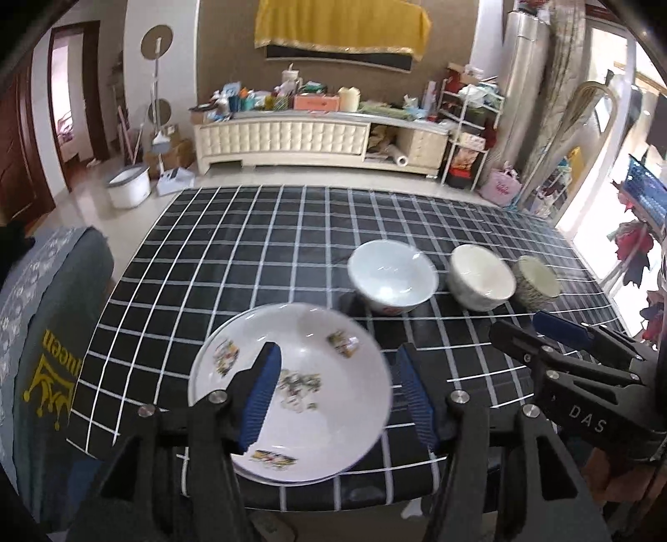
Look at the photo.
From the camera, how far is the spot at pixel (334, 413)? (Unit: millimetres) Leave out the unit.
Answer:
204
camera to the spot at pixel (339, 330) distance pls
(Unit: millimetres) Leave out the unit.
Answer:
249
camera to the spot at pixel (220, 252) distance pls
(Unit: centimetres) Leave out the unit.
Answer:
36
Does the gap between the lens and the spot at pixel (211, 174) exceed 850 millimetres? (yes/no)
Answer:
Yes.
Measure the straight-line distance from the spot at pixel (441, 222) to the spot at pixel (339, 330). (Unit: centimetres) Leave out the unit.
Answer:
36
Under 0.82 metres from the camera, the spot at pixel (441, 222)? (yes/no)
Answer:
Yes.
